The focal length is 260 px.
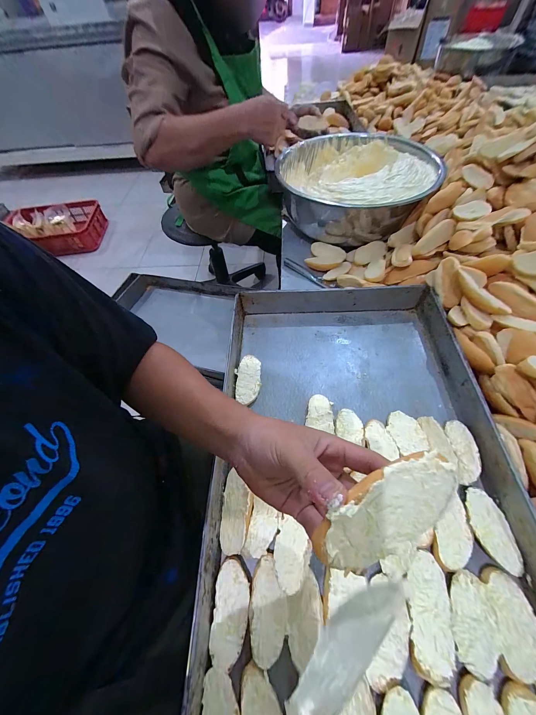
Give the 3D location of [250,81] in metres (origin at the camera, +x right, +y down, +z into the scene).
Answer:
(-0.046, -0.745, 0.702)

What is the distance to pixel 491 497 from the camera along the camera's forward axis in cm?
33.2

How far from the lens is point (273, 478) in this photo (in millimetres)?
228

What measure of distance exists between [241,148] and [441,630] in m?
1.049

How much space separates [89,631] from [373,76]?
1.826 m

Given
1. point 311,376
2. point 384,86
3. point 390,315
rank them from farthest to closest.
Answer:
1. point 384,86
2. point 390,315
3. point 311,376

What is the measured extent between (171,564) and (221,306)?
32.64 inches

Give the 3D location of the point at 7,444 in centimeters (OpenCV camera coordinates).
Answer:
(-16.0, 5.4, 16.1)

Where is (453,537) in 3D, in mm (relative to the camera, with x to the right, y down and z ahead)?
(225, 219, 317)

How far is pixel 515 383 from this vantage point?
338 mm

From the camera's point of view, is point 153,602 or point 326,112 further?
point 326,112

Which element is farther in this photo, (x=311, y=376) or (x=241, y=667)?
(x=311, y=376)

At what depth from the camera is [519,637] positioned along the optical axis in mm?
268

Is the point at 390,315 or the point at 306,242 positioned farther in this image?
the point at 306,242

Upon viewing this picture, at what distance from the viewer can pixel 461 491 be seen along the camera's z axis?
34.4 cm

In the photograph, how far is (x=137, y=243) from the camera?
1852mm

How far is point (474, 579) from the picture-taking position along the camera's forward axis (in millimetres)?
289

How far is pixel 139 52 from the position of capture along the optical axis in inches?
21.67

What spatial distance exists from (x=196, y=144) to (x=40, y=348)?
619mm

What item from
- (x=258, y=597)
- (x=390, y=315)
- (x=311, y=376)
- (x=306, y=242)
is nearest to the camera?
(x=258, y=597)

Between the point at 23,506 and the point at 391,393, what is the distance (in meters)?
0.455

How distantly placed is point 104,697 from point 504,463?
50.7cm

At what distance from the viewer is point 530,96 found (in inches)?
44.21
